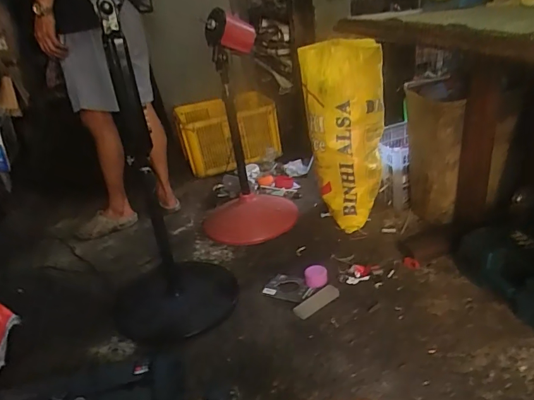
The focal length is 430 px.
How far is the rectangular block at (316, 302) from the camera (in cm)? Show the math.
Edges: (296, 315), (337, 288)
Physical size ≈ 14.9 cm
Size in the image = sqrt((337 - 296)^2 + (315 - 288)^2) = 49 px
Depth = focal length * physical size / size in the image = 430 * 14.9 / 49 = 130.8 cm
